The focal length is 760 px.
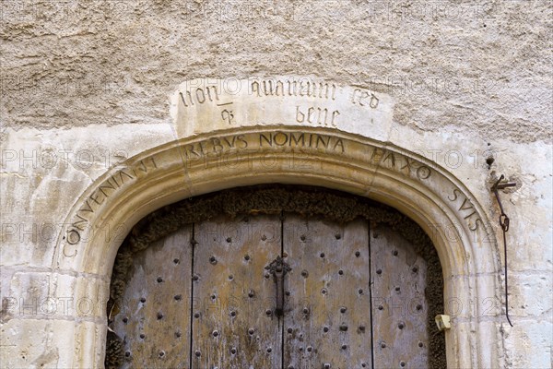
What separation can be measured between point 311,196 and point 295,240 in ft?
0.67

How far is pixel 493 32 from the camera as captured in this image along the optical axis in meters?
3.15

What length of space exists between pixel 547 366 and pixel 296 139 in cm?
129

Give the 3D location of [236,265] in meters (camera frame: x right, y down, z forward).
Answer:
(-0.17, 0.35, 3.29)

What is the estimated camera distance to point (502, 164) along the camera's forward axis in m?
3.03

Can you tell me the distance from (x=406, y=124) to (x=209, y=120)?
2.60 ft

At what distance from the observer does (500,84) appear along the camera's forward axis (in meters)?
3.11

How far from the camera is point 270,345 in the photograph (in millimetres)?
3211

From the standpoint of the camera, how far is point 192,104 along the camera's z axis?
10.0 feet

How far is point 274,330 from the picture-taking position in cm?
323

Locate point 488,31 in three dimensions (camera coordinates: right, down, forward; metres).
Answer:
(0.88, -0.63, 3.15)

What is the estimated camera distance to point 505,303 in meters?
2.87

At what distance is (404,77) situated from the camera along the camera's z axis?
3107 mm

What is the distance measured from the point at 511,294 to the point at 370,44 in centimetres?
114

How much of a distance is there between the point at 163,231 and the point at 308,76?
3.02 ft

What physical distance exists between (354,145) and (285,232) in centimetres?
53

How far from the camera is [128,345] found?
3215 millimetres

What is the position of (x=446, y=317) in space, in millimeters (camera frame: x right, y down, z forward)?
(686, 538, 3064)
